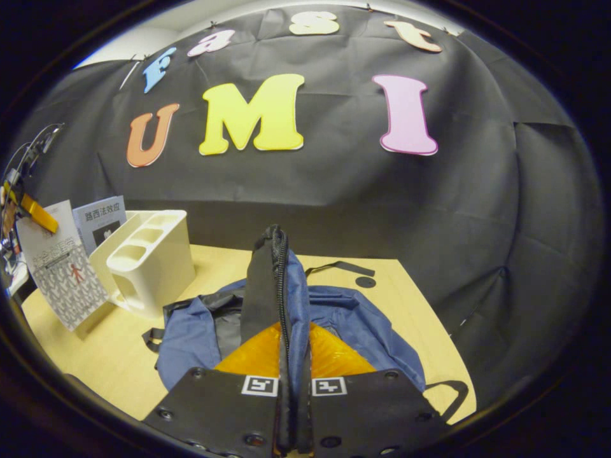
Between pixel column 229, row 231 and pixel column 305, row 341, what's the distance? (in millimetres) Answer: 637 millimeters.
distance camera pixel column 330, row 174
(in millimetres) Answer: 565 millimeters.
Who's farther from the camera here, pixel column 401, row 250 or pixel column 404, row 300? Answer: Pixel column 401, row 250.
